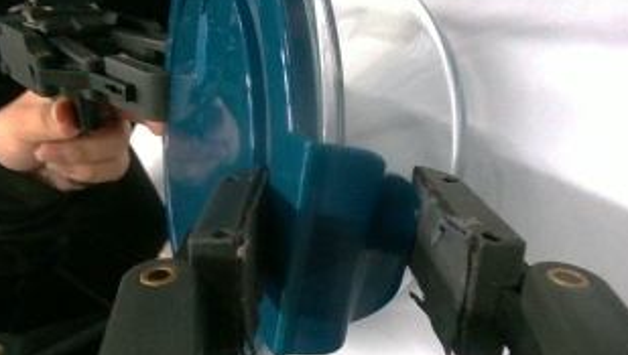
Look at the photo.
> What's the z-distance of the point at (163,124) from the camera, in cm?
The point at (163,124) sits about 22.5 cm away.
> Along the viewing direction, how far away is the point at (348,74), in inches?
The point at (348,74) sits about 9.7 in away.
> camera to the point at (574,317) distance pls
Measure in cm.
6.0 cm, roughly.
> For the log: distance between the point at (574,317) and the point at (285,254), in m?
It comes to 0.050 m.
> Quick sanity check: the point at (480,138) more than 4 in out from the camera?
Yes
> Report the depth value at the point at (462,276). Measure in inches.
It's roughly 3.0 in from the lens.
